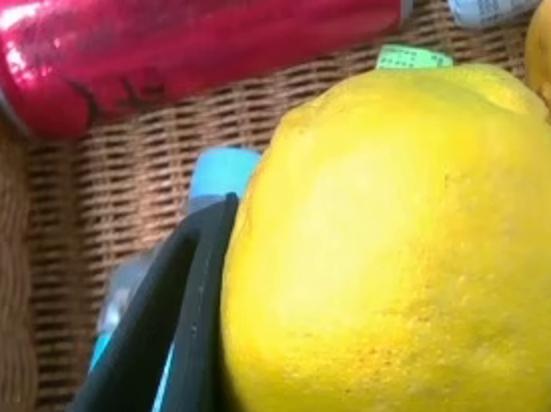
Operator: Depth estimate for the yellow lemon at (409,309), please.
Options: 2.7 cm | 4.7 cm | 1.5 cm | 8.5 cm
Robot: 8.5 cm
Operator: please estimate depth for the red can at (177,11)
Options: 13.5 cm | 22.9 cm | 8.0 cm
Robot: 22.9 cm
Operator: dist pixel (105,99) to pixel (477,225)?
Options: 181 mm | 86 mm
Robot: 181 mm
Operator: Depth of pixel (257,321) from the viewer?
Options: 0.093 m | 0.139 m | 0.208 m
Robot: 0.093 m
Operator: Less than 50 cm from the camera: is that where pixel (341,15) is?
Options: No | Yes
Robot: Yes
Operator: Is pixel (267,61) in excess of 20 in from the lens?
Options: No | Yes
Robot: No
